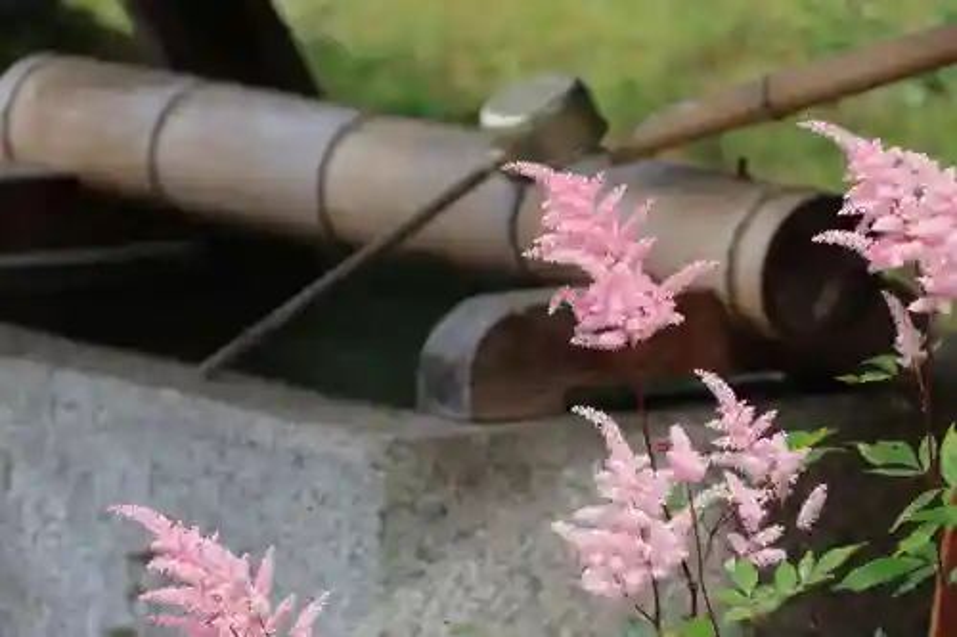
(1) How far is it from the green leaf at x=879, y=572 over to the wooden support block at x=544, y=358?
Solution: about 0.57 meters
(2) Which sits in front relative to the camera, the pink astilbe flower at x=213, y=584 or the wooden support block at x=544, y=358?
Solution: the pink astilbe flower
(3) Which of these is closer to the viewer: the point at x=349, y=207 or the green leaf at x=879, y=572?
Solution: the green leaf at x=879, y=572
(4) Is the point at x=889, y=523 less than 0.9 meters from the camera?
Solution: no
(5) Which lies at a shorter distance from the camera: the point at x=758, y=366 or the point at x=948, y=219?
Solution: the point at x=948, y=219
